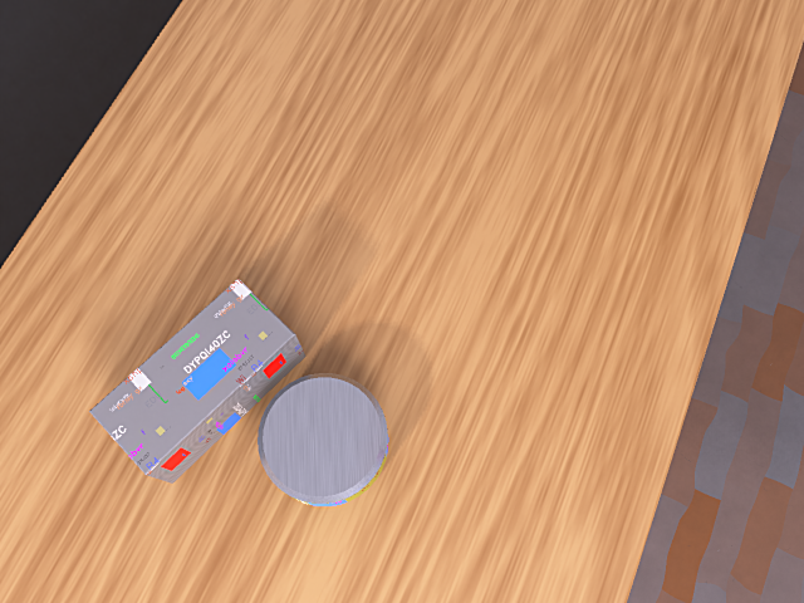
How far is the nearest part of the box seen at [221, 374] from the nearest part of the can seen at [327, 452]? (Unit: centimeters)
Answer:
1.3 centimetres
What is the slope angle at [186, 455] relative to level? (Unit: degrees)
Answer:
90°
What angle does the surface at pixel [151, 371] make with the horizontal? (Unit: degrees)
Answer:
0°
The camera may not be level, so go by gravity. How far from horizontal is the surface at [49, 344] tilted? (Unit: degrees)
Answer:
0°
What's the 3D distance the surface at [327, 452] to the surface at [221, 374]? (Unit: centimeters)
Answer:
8.4 centimetres
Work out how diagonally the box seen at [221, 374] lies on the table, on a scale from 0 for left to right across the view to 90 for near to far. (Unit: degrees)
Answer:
46°
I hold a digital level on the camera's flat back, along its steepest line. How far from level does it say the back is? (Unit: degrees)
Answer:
20°
